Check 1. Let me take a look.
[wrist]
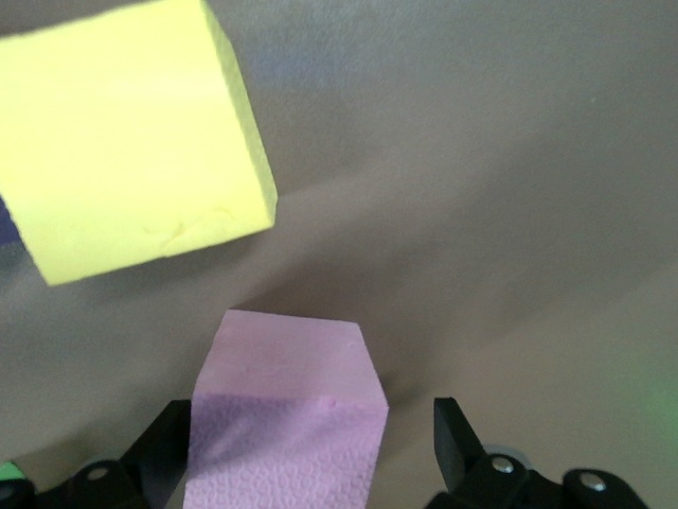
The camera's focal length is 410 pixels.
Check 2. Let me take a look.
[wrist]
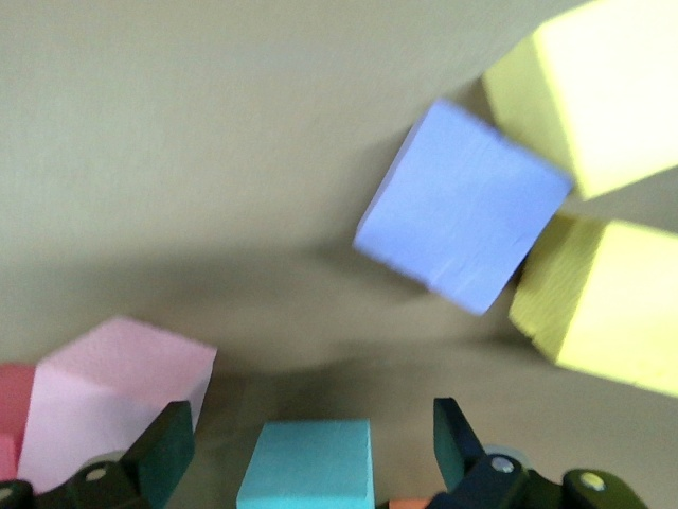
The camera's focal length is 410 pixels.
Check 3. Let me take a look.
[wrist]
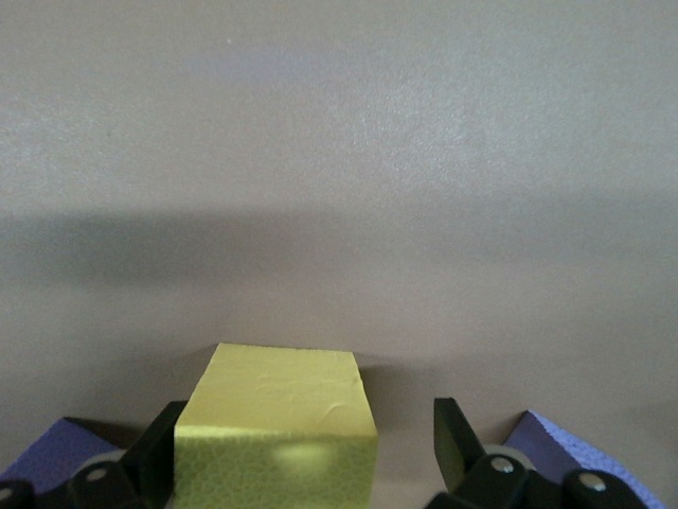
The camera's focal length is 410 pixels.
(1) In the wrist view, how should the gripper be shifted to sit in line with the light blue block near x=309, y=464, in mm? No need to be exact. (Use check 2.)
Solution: left: 4 and down: 41
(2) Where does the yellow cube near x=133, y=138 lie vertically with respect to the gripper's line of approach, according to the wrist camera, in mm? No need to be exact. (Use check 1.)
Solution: up: 96
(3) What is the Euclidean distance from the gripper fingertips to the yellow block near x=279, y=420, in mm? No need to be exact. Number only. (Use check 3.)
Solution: 41
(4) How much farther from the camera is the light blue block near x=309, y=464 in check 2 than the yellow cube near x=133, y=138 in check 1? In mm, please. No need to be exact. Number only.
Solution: 89
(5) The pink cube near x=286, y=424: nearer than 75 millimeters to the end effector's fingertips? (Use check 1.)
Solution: yes
